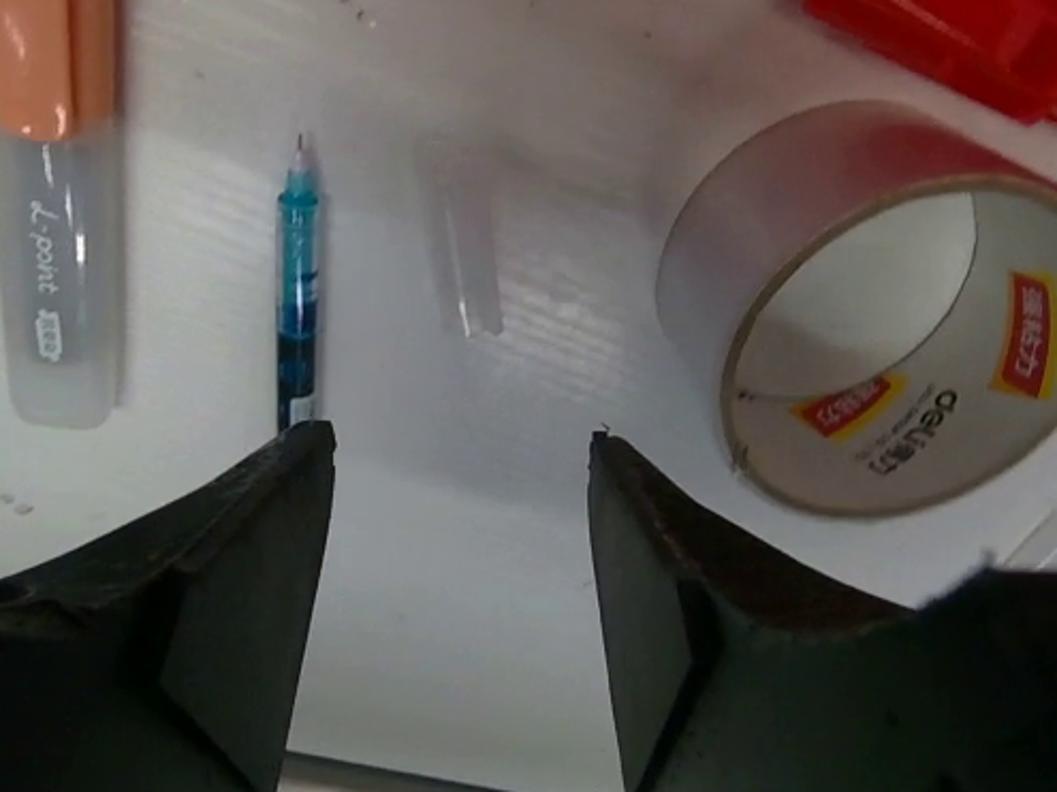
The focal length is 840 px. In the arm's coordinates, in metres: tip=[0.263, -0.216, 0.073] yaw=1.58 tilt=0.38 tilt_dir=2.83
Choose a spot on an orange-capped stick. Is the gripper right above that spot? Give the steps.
Orange-capped stick: pixel (45, 154)
Going straight down, the gripper lands at: (434, 296)
Gap right in the picture ≈ -0.076 m
Gap up in the picture ≈ 0.041 m
Picture right, in the arm's axes = (cos(yaw), sin(yaw)) = (cos(1.58), sin(1.58)) = (-0.009, 1.000)
Picture up, in the arm's axes = (-sin(yaw), cos(yaw)) = (-1.000, -0.009)
Move = gap right * picture right + gap up * picture up = -0.076 * (-0.009, 1.000) + 0.041 * (-1.000, -0.009) = (-0.040, -0.076) m
New position = tip + move = (0.263, -0.216) + (-0.040, -0.076) = (0.223, -0.292) m
Distance to move = sqrt((-0.040)^2 + (-0.076)^2) = 0.086 m
Lined up (within 0.02 m)? 0.086 >= 0.02, so no
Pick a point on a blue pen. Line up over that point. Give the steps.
Blue pen: pixel (295, 293)
Going straight down, the gripper lands at: (434, 296)
Gap right in the picture ≈ -0.032 m
Gap up in the picture ≈ 0.004 m
Picture right, in the arm's axes = (cos(yaw), sin(yaw)) = (cos(1.58), sin(1.58)) = (-0.009, 1.000)
Picture up, in the arm's axes = (-sin(yaw), cos(yaw)) = (-1.000, -0.009)
Move = gap right * picture right + gap up * picture up = -0.032 * (-0.009, 1.000) + 0.004 * (-1.000, -0.009) = (-0.004, -0.032) m
New position = tip + move = (0.263, -0.216) + (-0.004, -0.032) = (0.259, -0.248) m
Distance to move = sqrt((-0.004)^2 + (-0.032)^2) = 0.032 m
Lined up before moving (within 0.02 m)? 0.032 >= 0.02, so no
